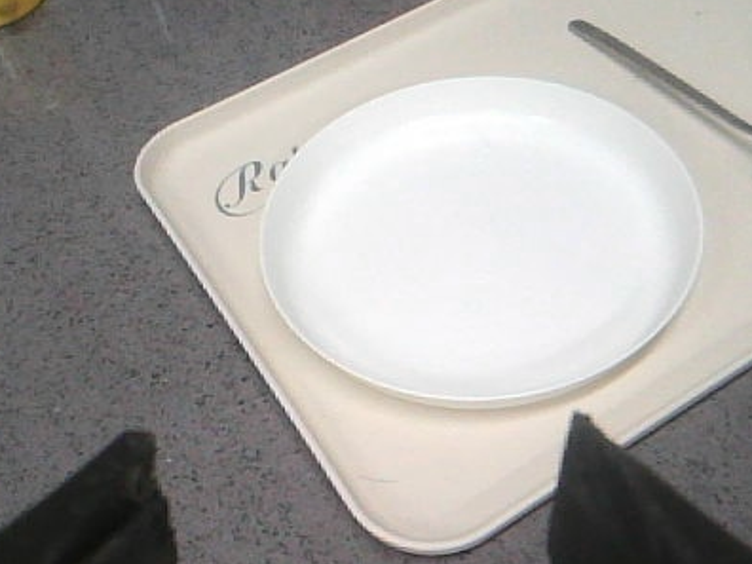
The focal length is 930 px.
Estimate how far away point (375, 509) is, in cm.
33.3
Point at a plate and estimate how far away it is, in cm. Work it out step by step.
Position in the image: (479, 242)
Opposite edges: (261, 241), (701, 241)
Apparent size = 701 − 261 = 440 px
True size ≈ 18.2 cm
Depth = focal length × true size ÷ apparent size = 930 × 18.2 ÷ 440 = 38.5 cm
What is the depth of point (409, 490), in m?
0.34
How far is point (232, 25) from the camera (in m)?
0.54
